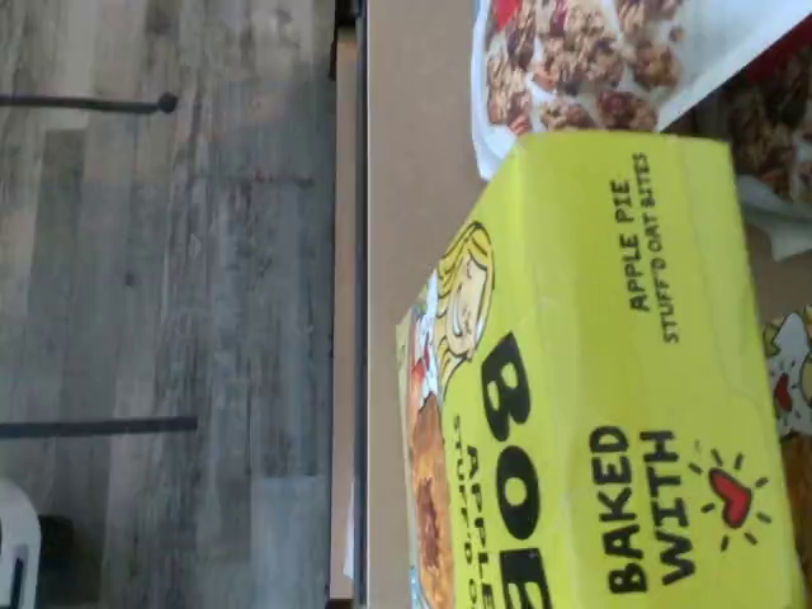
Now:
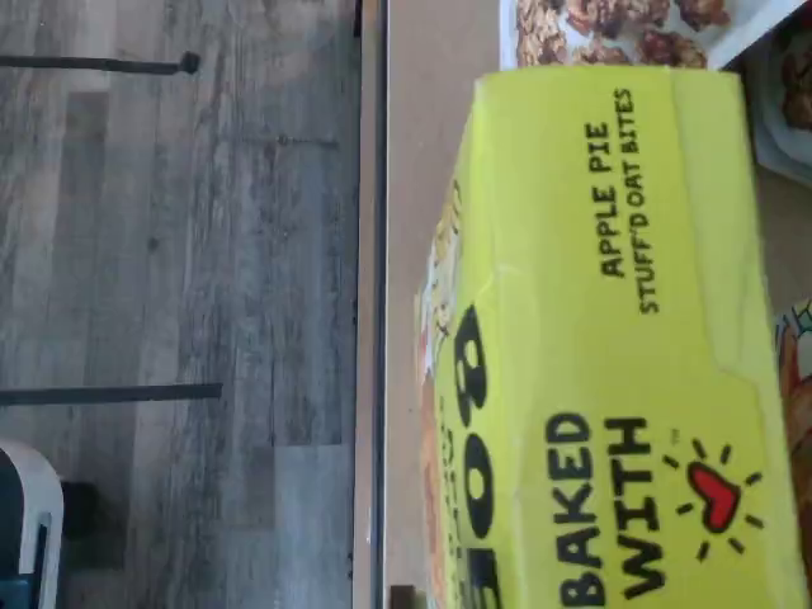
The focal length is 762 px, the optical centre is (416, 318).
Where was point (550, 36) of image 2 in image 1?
[517, 92]
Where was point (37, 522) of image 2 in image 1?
[14, 555]
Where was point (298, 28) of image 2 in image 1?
[275, 71]
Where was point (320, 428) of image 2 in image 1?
[296, 459]
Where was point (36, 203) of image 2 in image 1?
[13, 239]
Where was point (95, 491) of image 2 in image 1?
[71, 525]
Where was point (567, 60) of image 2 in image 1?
[534, 113]
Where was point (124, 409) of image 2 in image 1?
[100, 442]
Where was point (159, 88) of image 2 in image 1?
[136, 126]
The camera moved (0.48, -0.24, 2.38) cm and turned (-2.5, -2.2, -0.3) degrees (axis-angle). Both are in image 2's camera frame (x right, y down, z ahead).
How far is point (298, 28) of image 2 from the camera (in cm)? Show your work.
In image 1: (275, 71)
Lens distortion: small
Without the rotation = (275, 71) rotated by (2.5, 2.2, 0.3) degrees = (305, 35)
Shift in x = 305 - 298 = 7 px, too small to triangulate
Depth by eye ≈ 113.4 cm
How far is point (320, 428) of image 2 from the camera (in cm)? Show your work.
In image 1: (296, 459)
Lens distortion: small
Without the rotation = (296, 459) rotated by (2.5, 2.2, 0.3) degrees = (326, 424)
Shift in x = 326 - 320 = 6 px, too small to triangulate
Depth by eye ≈ 98.8 cm
